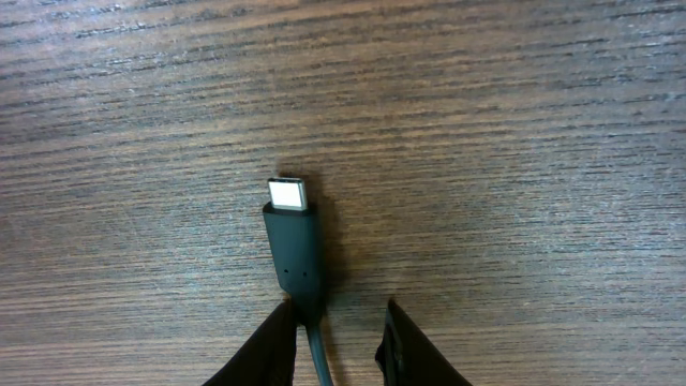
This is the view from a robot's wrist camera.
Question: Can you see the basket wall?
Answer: No.

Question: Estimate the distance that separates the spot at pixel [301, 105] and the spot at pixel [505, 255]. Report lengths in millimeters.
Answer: 59

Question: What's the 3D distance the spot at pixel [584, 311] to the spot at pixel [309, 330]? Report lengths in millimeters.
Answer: 74

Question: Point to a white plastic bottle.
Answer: No white plastic bottle in this image.

